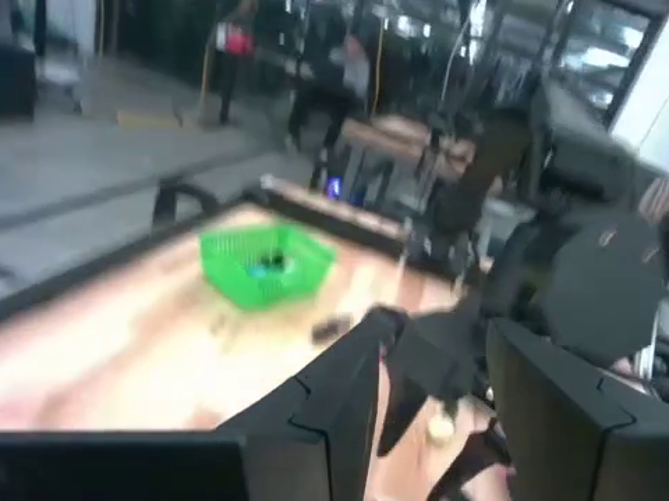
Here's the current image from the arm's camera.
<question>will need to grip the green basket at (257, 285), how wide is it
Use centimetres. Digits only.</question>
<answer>17</answer>
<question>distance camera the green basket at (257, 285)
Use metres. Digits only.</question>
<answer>0.52</answer>
